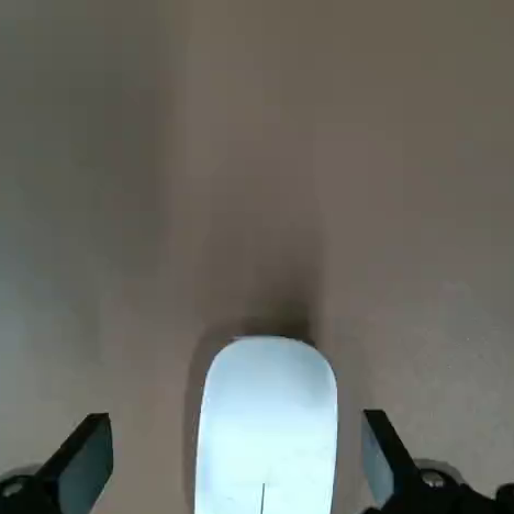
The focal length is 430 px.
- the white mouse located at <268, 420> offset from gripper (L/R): Right: 0.01 meters.
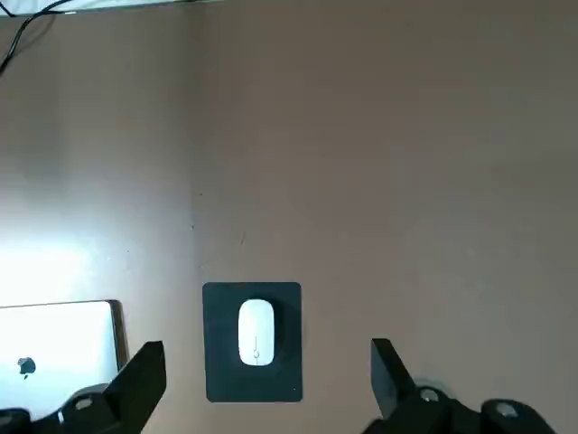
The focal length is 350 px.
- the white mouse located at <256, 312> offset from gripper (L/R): Left: 0.05 meters.
